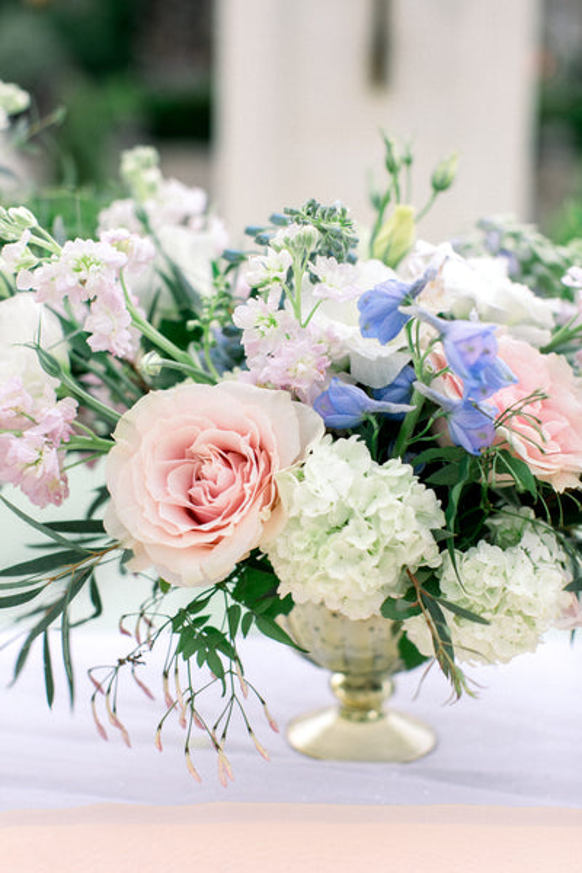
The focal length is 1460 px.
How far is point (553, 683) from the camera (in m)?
1.071
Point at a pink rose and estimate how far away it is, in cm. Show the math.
Location: (201, 475)
Edge pixels: (128, 565), (280, 393)
Apparent span = sqrt((280 - 128)^2 + (565 - 393)^2) = 230 px
Actual span ≈ 12.0 cm
Depth = focal length * actual span / apparent span = 1460 * 12.0 / 230 = 76.2 cm
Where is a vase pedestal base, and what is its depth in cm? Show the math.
Location: (360, 736)
Edge pixels: (287, 734), (435, 741)
Apparent span = sqrt((435 - 287)^2 + (741 - 734)^2) = 148 px
Actual span ≈ 9.6 cm
Depth = focal length * actual span / apparent span = 1460 * 9.6 / 148 = 94.7 cm
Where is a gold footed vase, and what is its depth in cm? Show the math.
Location: (354, 690)
Edge pixels: (320, 604), (380, 760)
Apparent span = sqrt((380 - 320)^2 + (760 - 604)^2) = 167 px
Actual span ≈ 10.7 cm
Depth = focal length * actual span / apparent span = 1460 * 10.7 / 167 = 93.5 cm
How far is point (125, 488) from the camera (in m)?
0.766
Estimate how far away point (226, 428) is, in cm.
77.8
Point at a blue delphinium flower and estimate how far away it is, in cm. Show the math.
Location: (351, 405)
Edge pixels: (313, 403), (411, 408)
Apparent span = sqrt((411 - 313)^2 + (408 - 403)^2) = 98 px
Actual span ≈ 5.1 cm
Depth = focal length * actual span / apparent span = 1460 * 5.1 / 98 = 76.0 cm
